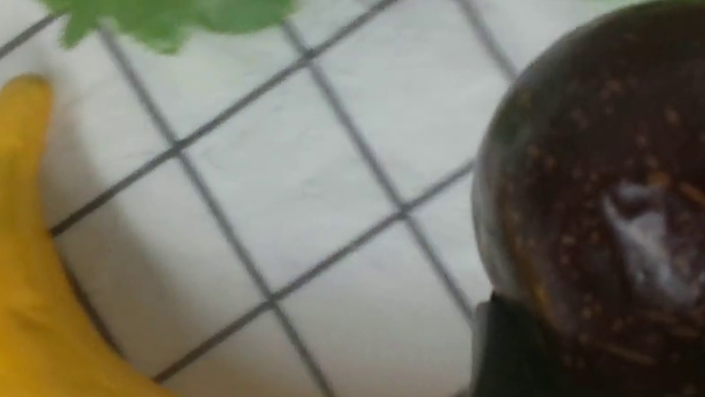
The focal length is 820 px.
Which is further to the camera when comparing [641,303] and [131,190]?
[131,190]

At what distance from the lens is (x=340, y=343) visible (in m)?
0.218

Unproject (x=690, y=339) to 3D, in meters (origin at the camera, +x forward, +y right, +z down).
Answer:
(0.085, 0.035, 0.015)

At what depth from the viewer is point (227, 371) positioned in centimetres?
22.1

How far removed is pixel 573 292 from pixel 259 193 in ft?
0.460

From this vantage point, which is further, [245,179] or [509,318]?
[245,179]

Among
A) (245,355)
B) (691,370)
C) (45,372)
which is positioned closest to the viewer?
(691,370)

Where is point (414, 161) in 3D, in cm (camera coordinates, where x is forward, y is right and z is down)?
(21.8, 1.7, -1.0)

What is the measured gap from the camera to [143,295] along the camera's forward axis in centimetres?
22.5

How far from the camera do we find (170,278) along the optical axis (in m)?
0.224

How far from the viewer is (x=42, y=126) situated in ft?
0.735

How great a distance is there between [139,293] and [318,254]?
5.0cm

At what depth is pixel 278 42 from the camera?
22.3cm

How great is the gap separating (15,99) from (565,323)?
0.174 meters

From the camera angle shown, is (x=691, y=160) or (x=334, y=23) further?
(x=334, y=23)

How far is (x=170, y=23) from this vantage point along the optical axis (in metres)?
0.198

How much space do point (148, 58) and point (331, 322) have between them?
0.290ft

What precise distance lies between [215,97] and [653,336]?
0.525 ft

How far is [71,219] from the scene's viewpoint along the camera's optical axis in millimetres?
227

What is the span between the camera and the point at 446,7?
218mm

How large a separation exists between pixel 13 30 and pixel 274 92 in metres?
0.077

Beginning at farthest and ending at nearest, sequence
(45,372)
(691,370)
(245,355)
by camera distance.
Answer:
(245,355) > (45,372) > (691,370)

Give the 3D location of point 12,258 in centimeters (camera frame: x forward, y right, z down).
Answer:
(19.9, -8.1, 1.4)
